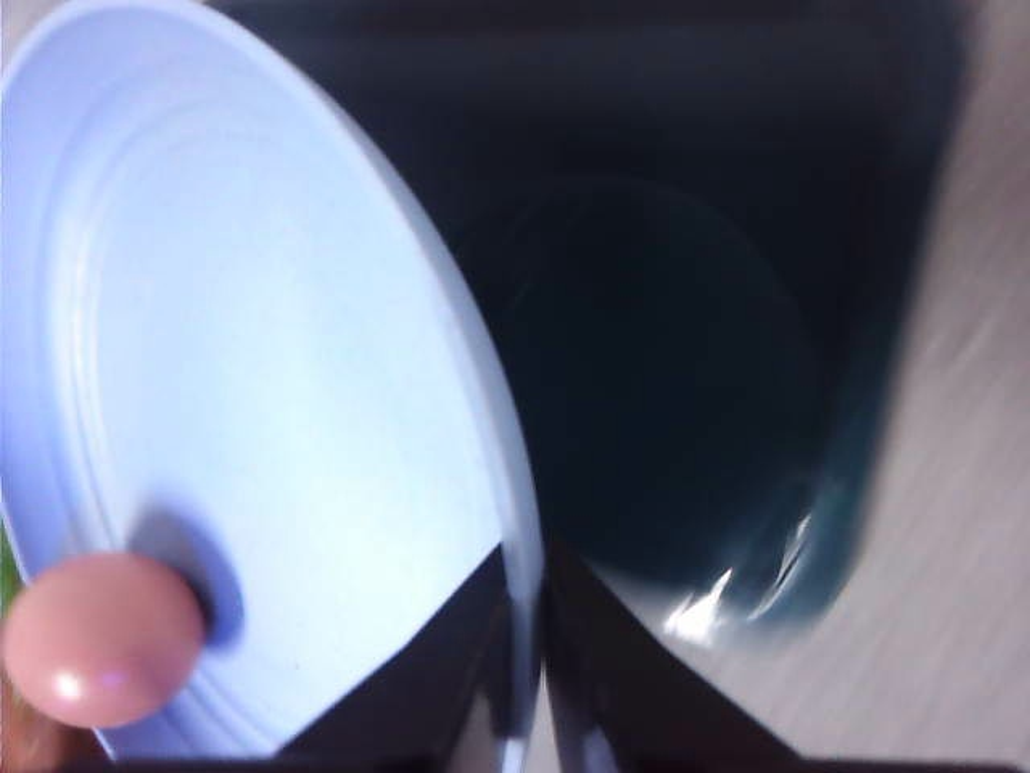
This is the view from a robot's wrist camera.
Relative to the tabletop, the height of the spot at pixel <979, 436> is 0.0 centimeters.
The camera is 18.9 centimeters above the tabletop.
